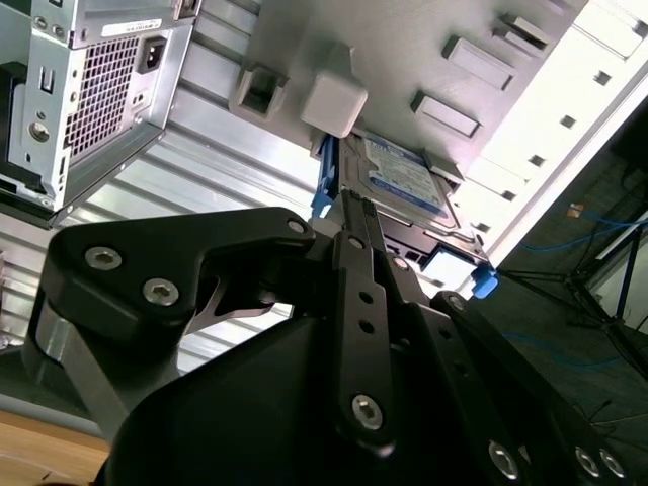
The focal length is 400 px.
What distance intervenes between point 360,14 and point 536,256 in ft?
4.354

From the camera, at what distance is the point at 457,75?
320 mm

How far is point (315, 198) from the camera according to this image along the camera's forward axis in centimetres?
22.5

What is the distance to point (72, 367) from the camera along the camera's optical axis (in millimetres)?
75

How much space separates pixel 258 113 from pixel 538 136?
245 millimetres

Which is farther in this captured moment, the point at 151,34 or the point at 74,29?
the point at 151,34

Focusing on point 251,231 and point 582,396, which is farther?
point 582,396

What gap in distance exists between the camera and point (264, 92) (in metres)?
0.323

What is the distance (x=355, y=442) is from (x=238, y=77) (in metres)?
0.328

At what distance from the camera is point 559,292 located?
1.442 metres

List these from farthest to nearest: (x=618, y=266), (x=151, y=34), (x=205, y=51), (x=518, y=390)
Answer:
1. (x=618, y=266)
2. (x=205, y=51)
3. (x=151, y=34)
4. (x=518, y=390)

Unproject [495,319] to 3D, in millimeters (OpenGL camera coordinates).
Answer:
(662, -302, -1529)

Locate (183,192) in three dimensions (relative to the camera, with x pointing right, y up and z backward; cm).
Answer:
(-13.8, 4.7, -39.6)

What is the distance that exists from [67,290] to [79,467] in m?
1.046

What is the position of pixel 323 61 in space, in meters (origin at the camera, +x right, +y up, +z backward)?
(0.000, 0.145, -0.322)

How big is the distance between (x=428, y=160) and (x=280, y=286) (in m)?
0.264

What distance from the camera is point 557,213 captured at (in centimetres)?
130.9

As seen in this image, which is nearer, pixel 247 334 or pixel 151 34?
pixel 151 34

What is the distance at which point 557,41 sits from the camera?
0.306 meters

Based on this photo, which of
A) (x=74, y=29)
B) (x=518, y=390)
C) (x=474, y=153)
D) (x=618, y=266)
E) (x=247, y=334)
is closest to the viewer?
(x=518, y=390)

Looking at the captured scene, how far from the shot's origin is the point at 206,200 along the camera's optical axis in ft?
1.309

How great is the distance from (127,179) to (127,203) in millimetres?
26

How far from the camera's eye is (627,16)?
11.91 inches
